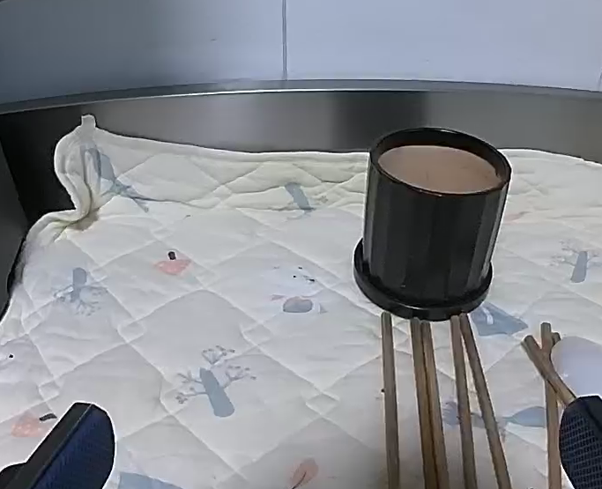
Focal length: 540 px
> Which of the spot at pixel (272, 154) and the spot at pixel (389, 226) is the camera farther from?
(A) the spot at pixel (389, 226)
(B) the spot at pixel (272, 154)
(B) the spot at pixel (272, 154)
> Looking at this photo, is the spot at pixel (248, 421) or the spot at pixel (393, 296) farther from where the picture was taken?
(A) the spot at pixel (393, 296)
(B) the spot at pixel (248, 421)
(A) the spot at pixel (393, 296)
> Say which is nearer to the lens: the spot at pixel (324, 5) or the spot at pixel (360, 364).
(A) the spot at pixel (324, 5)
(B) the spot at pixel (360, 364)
(B) the spot at pixel (360, 364)
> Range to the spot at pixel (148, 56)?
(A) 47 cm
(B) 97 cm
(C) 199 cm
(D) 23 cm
(A) 47 cm
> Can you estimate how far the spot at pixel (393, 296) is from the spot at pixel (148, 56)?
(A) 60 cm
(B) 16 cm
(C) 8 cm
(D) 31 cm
(D) 31 cm
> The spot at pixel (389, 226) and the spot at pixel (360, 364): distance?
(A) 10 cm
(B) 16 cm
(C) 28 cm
(A) 10 cm
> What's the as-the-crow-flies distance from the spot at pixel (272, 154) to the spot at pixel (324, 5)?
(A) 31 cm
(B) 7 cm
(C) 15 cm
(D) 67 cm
(C) 15 cm
